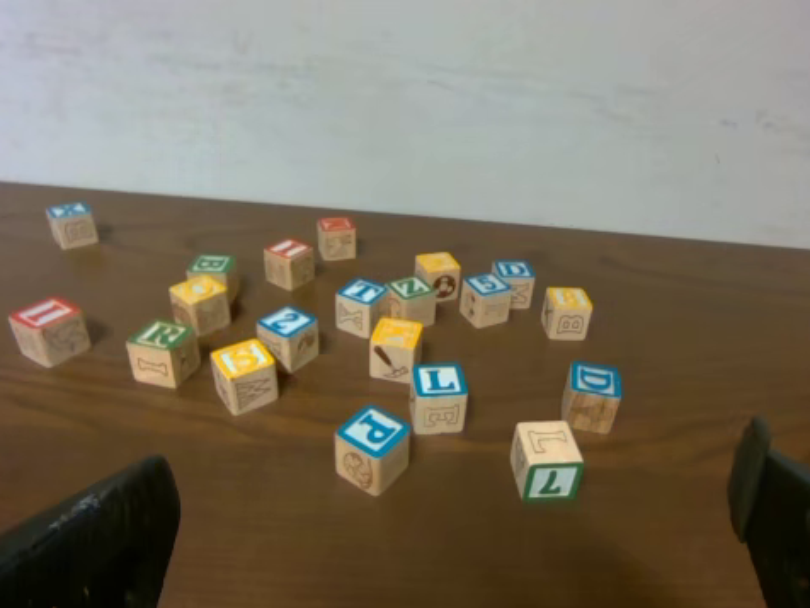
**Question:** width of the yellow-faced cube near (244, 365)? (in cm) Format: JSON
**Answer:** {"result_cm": 3.6}

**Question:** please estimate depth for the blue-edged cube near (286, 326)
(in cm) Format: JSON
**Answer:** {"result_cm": 36.4}

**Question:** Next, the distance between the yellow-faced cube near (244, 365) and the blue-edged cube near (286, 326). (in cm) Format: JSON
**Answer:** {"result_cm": 4.3}

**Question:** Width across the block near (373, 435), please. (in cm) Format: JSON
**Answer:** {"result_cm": 4.2}

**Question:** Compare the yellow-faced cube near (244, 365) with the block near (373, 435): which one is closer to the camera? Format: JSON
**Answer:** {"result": "block"}

